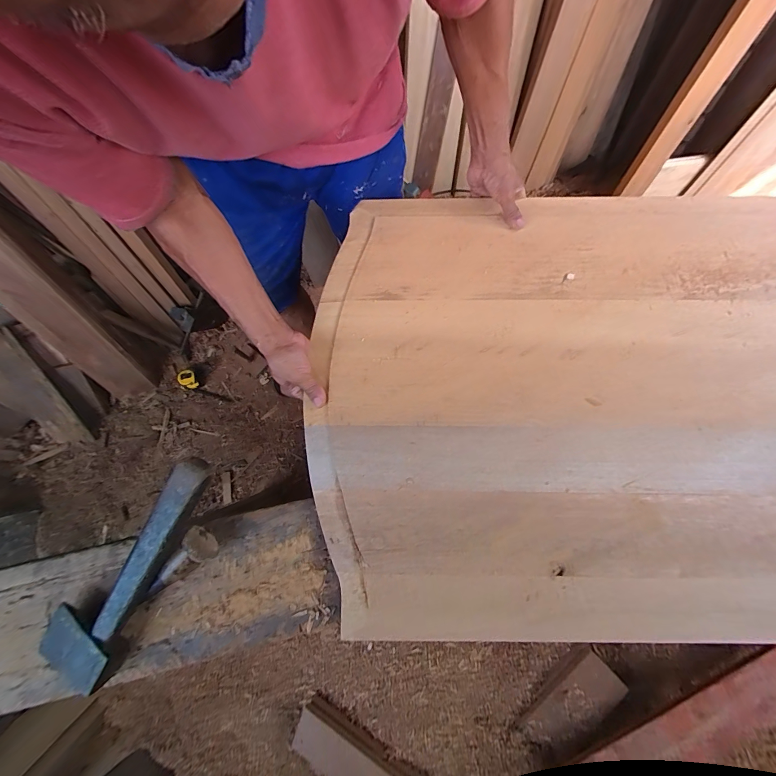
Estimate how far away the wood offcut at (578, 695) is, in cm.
55.9
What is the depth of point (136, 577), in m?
0.436
